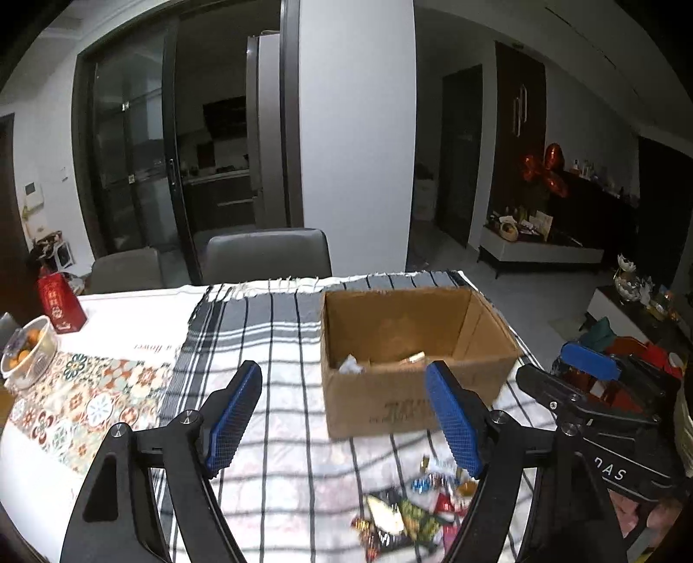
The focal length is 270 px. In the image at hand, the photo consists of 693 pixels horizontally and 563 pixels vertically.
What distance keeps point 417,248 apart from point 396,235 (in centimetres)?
133.9

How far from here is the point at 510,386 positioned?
1.250 ft

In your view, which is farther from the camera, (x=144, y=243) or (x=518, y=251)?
(x=518, y=251)

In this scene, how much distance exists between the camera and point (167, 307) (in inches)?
23.31

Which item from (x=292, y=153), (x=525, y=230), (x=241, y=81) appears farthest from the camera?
(x=241, y=81)

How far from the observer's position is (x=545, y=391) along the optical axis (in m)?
0.11

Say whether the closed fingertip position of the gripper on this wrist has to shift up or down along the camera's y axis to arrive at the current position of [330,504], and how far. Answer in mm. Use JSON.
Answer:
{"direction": "down", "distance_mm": 218}

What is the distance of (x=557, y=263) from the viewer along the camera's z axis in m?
2.25

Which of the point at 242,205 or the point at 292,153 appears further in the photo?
the point at 242,205

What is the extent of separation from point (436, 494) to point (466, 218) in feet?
9.56

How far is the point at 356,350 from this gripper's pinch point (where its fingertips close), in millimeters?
297

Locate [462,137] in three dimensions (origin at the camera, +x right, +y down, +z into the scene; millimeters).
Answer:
(1341, -1755, 2396)

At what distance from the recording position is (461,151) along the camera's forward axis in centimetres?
249.0

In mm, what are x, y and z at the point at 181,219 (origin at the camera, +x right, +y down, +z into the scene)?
(-981, -452, 1355)

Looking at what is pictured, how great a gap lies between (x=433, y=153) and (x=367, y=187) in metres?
2.43

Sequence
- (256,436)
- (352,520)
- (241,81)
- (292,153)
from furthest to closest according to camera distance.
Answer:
(241,81), (292,153), (256,436), (352,520)

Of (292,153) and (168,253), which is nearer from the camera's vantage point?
(292,153)

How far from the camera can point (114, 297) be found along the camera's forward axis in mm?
635

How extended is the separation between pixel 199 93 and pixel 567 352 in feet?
12.71

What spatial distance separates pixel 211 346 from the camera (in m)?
0.48

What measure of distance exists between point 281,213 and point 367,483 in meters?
1.42

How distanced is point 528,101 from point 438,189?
178.9cm

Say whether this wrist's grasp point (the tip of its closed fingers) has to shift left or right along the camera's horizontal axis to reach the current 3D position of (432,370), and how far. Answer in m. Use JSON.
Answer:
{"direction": "right", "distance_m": 0.040}

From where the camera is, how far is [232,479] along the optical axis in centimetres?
26.5

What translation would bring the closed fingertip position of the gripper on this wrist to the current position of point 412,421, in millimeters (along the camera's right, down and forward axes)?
(90, 129, 178)

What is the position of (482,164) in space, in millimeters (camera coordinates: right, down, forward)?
(1383, -1289, 2153)

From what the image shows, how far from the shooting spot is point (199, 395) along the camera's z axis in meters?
0.38
